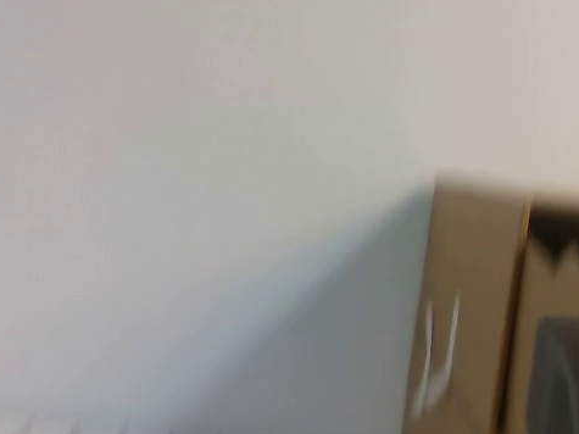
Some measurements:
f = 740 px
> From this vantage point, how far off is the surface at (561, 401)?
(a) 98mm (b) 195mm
a
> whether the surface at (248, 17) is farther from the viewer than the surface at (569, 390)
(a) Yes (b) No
a
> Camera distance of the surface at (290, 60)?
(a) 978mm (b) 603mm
b
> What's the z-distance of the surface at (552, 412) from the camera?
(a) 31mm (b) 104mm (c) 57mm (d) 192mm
b
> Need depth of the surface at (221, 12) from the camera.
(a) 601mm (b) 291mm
a
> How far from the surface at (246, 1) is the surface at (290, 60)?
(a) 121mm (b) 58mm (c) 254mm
b
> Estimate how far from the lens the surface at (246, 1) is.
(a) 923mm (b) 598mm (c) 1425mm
b
